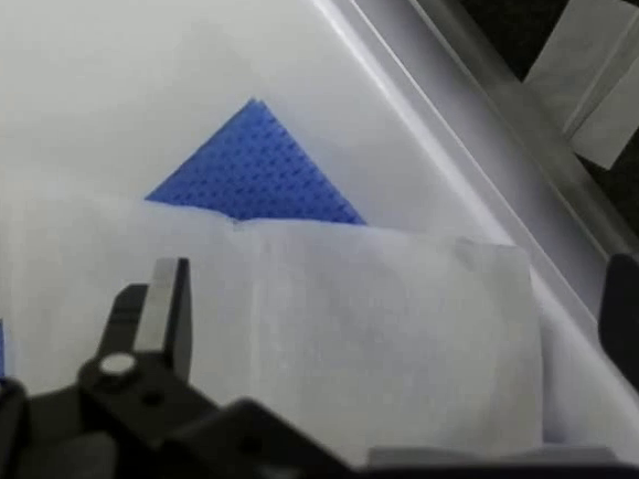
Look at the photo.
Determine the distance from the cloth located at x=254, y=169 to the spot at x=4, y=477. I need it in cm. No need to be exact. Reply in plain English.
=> Somewhere around 11 centimeters.
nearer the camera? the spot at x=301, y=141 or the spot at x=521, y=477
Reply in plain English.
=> The spot at x=521, y=477 is closer.
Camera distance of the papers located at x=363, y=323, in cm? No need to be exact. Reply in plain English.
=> The papers located at x=363, y=323 sits about 20 centimeters away.
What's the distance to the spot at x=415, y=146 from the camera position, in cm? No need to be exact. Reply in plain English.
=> The camera is 19 centimeters from the spot at x=415, y=146.
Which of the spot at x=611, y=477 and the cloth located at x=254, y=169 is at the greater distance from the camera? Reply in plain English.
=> The cloth located at x=254, y=169 lies farther out.
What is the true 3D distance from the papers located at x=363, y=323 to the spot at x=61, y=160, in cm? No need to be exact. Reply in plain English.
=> About 10 centimeters apart.
